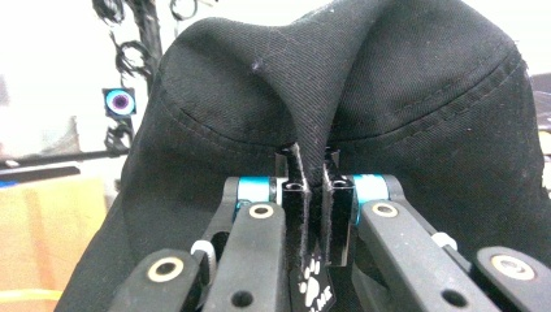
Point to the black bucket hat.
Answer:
[312, 98]

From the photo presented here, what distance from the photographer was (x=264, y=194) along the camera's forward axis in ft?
0.279

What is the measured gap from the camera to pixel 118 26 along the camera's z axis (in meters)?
1.294

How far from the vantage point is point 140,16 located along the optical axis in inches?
51.28

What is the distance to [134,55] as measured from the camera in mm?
1310

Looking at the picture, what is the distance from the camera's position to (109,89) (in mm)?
1141

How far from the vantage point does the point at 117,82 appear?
51.66 inches

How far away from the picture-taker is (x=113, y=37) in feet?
4.219

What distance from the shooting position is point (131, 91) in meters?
1.180
